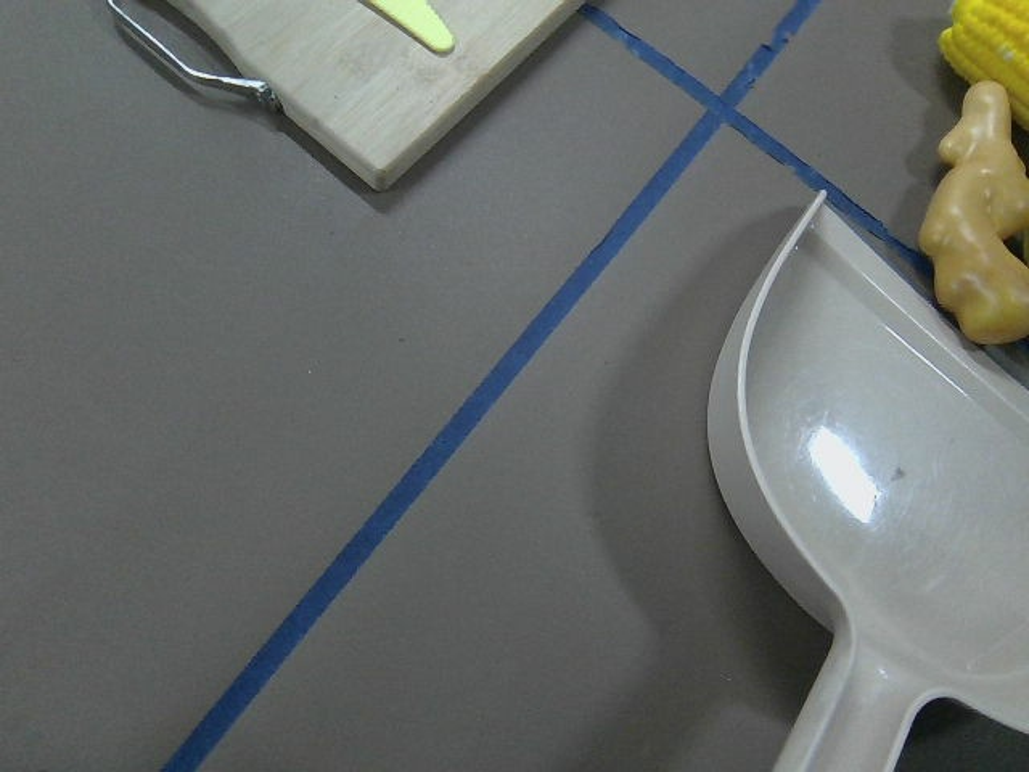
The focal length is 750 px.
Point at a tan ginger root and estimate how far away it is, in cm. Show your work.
Location: (981, 201)
Edges: (973, 86), (973, 340)
Apparent size = 340 - 86 = 254 px
Real size ≈ 12.6 cm
Distance = focal length * real size / apparent size = 750 * 12.6 / 254 = 37.2 cm
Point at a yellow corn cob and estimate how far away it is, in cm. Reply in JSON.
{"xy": [984, 44], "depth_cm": 35.5}
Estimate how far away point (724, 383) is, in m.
0.293
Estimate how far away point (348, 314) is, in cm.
31.1
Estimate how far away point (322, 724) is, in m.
0.273
